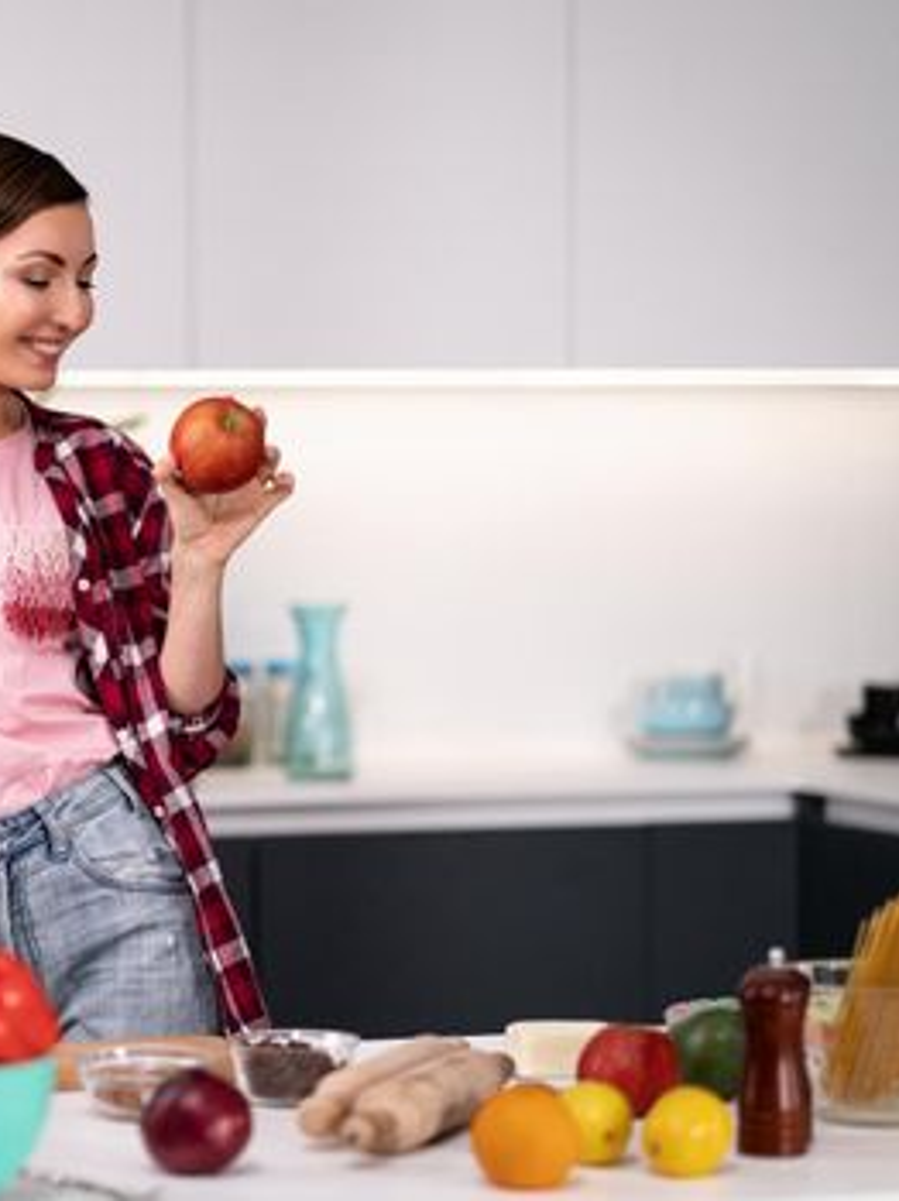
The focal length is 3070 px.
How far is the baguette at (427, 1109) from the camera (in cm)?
225.8
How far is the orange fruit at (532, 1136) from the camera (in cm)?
213.5
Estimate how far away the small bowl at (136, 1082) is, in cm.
240.2
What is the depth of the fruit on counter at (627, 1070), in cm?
236.5
